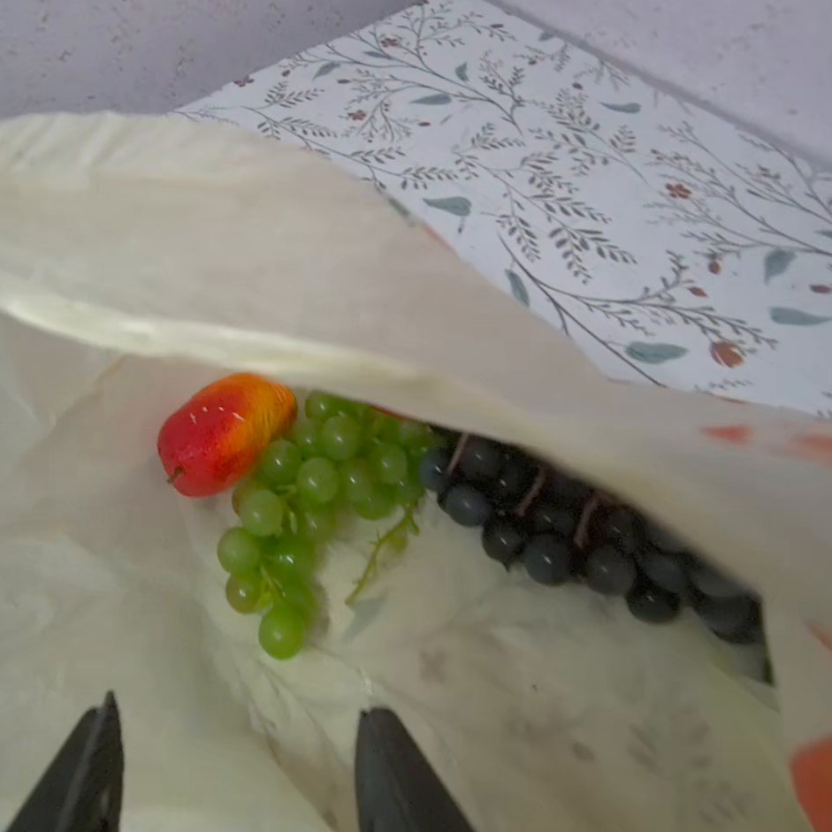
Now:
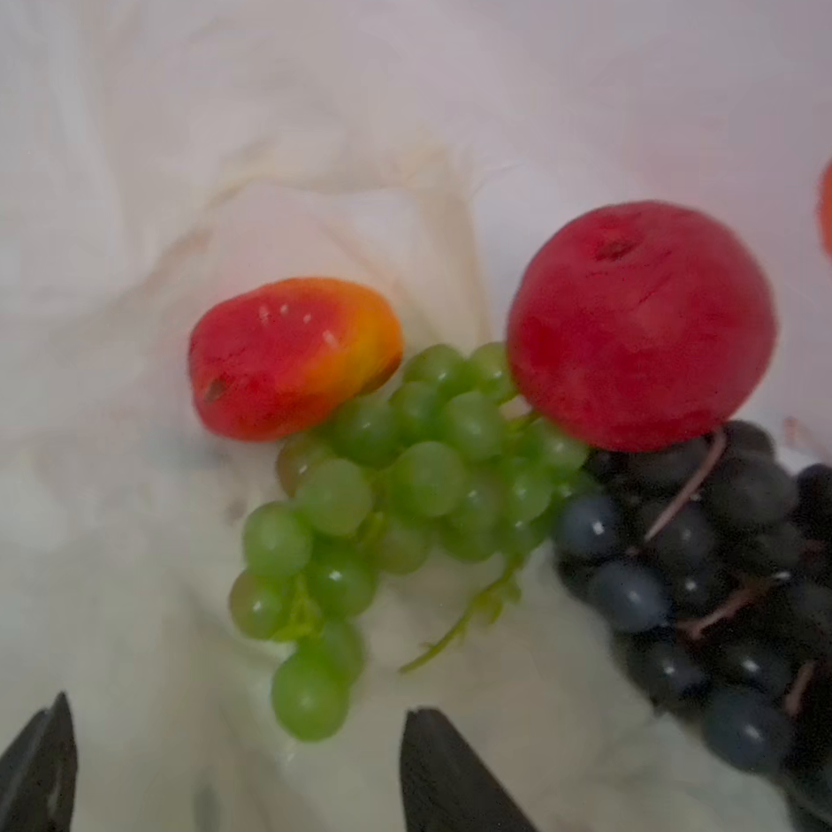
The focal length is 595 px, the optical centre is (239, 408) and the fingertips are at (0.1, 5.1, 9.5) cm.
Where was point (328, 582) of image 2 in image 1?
[282, 563]
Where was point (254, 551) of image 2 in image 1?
[226, 560]
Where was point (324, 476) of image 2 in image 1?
[252, 502]
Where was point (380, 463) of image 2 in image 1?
[289, 481]
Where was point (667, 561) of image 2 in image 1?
[473, 477]
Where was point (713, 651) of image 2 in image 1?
[529, 519]
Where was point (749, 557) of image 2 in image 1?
[528, 456]
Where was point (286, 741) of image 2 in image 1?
[273, 660]
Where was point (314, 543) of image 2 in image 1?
[259, 544]
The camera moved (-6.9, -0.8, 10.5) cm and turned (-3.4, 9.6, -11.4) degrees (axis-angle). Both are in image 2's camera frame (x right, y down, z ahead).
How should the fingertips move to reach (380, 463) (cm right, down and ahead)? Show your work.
Match in image 1: (289, 481)
Lens distortion: small
Without the rotation = (289, 481) rotated by (3.4, -9.6, 11.4) degrees = (178, 444)
Shift in x = 178 - 380 = -202 px
Pixels from centre = 178 - 239 = -61 px
Depth = (focal length * move right - pixels from centre * move ahead) / shift = (595 * (-6.9) - (-61) * 10.5) / (-202) = (-4105.5 - (-640.5)) / (-202) = -3465 / (-202) = 17.2 cm
Right of the camera = (x - centre x) * depth / focal length = (380 - 239) * 17.2 / 595 = 4.1 cm
Down from the camera = (y - centre y) * depth / focal length = (463 - 408) * 17.2 / 595 = 1.6 cm
From the fingertips = (right, down, depth) - fingertips = (4.1, 1.6, 17.2) - (0.1, 5.1, 9.5) = (4.0, -3.5, 7.7) cm
Between the fingers? no
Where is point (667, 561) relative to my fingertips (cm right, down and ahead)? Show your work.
Match in image 1: (473, 477)
Lens distortion: small
Without the rotation = (473, 477) rotated by (3.4, -9.6, 11.4) degrees = (350, 472)
Shift in x = 350 - 667 = -317 px
Pixels from centre = 350 - 239 = 111 px
Depth = (focal length * move right - pixels from centre * move ahead) / shift = (595 * (-6.9) - 111 * 10.5) / (-317) = (-4105.5 - 1165.5) / (-317) = -5271 / (-317) = 16.6 cm
Right of the camera: about 11.9 cm
Down from the camera: about 4.0 cm
From the fingertips = (right, down, depth) - fingertips = (11.9, 4.0, 16.6) - (0.1, 5.1, 9.5) = (11.8, -1.1, 7.1) cm
Between the fingers? no
